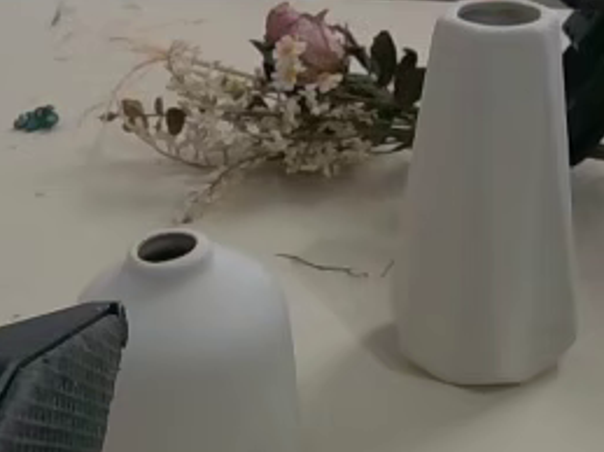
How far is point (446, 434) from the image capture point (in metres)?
0.328

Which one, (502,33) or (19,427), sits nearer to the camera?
(19,427)

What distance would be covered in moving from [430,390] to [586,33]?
210 millimetres

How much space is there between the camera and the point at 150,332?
0.853ft

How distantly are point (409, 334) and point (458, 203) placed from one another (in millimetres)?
62

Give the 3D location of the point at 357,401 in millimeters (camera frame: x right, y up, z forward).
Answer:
(21, -68, 349)

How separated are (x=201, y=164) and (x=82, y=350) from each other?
0.466 metres

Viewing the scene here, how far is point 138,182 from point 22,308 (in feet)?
0.437

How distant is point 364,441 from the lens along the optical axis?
1.081ft

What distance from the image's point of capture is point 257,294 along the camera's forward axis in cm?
27.3

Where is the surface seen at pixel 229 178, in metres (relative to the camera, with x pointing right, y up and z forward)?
(-0.042, 0.027, 0.539)

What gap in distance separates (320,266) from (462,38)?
0.161 meters

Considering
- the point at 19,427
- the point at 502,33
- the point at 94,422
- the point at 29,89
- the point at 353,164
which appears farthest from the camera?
the point at 29,89

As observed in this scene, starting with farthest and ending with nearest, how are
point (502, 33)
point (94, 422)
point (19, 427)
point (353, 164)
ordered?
point (353, 164) > point (502, 33) > point (94, 422) > point (19, 427)

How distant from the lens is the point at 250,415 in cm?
27.3

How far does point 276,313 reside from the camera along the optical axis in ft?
0.911

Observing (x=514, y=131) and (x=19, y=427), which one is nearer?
(x=19, y=427)

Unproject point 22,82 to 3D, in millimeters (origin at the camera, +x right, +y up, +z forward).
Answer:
(-211, 107, 718)

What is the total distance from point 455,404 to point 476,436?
2.0 centimetres

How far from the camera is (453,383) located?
1.145ft

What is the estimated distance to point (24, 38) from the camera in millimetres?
823

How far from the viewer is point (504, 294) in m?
0.327

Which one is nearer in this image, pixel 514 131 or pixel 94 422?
pixel 94 422
